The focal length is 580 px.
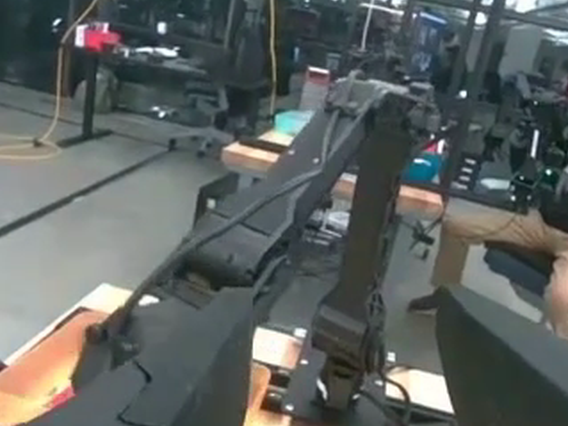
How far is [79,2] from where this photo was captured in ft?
16.12

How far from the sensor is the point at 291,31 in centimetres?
467.2

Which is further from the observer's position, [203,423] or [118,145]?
[118,145]

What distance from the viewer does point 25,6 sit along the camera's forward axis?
4983 millimetres

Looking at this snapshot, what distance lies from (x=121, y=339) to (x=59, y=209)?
11.714 feet

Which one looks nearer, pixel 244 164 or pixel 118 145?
pixel 244 164

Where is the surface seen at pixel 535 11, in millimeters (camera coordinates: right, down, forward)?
(1877, -1504, 4229)

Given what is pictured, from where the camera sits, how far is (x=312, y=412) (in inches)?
28.36

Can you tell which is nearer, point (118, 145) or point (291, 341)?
point (291, 341)

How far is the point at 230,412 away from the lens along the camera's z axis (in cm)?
8.4

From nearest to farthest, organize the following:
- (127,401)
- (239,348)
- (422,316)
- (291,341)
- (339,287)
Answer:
(127,401), (239,348), (339,287), (291,341), (422,316)

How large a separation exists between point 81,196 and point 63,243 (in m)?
0.82

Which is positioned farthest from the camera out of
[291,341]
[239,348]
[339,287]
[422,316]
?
[422,316]

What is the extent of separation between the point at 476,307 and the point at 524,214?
8.384ft

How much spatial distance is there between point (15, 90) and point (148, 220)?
258.1 centimetres

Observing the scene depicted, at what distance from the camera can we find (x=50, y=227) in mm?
3384

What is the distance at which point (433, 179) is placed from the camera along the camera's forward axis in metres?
2.26

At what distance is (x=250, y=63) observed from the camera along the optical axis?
189.32 inches

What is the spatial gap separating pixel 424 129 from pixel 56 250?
9.561 feet

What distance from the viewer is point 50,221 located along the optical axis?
346.7 centimetres

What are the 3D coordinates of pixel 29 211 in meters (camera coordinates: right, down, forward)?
(-1.551, -0.010, 3.546)

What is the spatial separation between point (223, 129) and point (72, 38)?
1501 mm

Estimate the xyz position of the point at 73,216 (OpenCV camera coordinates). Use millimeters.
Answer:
(-1300, 22, 3600)
